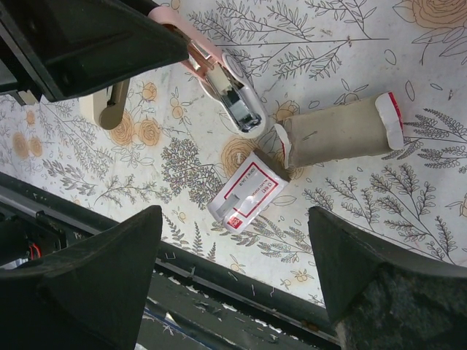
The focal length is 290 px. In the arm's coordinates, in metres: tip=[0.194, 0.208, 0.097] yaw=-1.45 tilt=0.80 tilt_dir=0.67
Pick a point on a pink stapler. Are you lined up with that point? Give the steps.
Pink stapler: at (217, 71)
Where the gripper would land, going straight down: (285, 183)
Error right in the image ~ -0.046 m
Error up in the image ~ 0.081 m
Image right, in the arm's axes = (cos(yaw), sin(yaw)) = (cos(-1.45), sin(-1.45)) = (0.121, -0.993)
Image up, in the arm's axes = (-sin(yaw), cos(yaw)) = (0.993, 0.121)
Move = error right * image right + error up * image up = -0.046 * (0.121, -0.993) + 0.081 * (0.993, 0.121) = (0.075, 0.055) m
Target = tip + move = (0.194, 0.208) + (0.075, 0.055) = (0.269, 0.263) m
Length of the move = sqrt(0.075**2 + 0.055**2) = 0.093 m
Lined up (within 0.02 m)? 0.093 >= 0.02, so no
